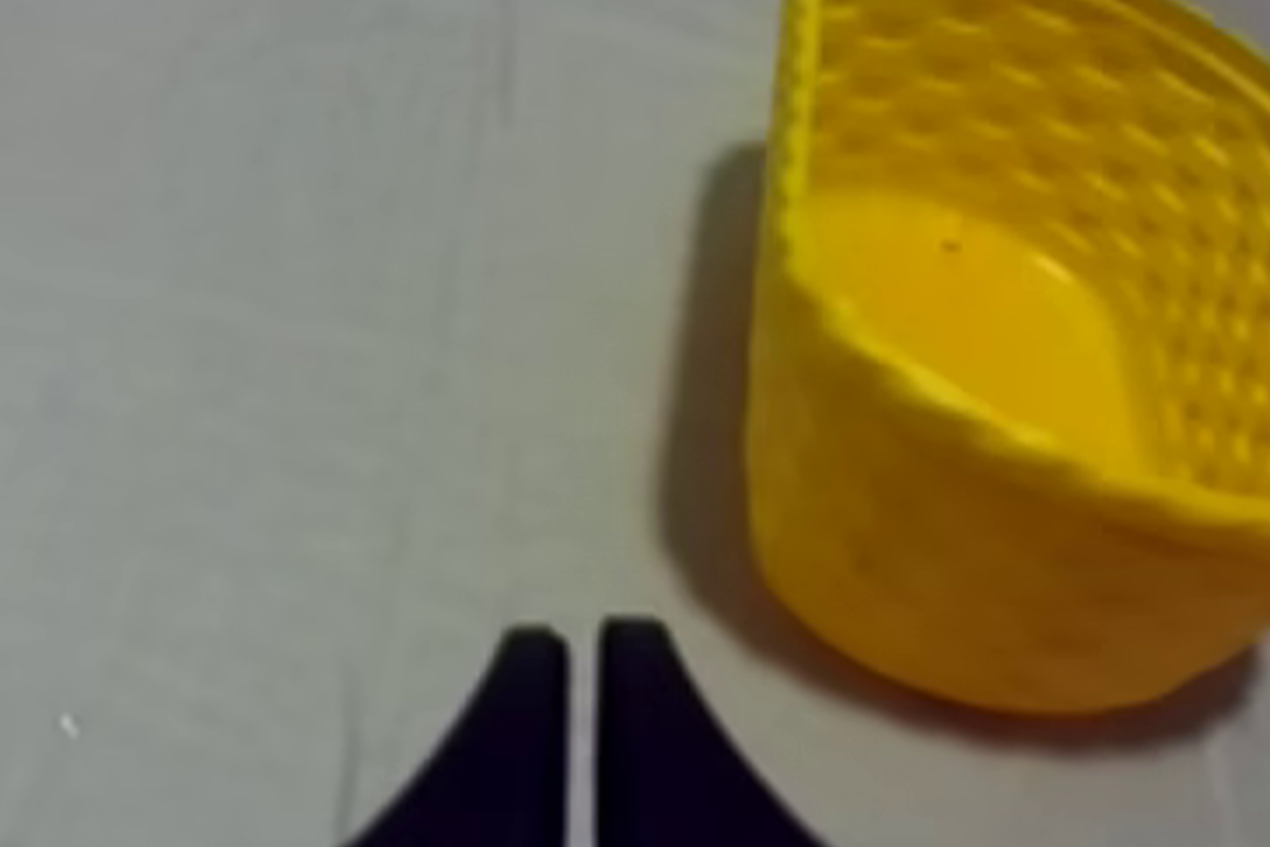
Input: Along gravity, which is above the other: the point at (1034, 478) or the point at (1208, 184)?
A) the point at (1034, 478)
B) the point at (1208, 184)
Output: A
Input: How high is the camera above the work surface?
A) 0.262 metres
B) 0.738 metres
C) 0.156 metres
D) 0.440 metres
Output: A
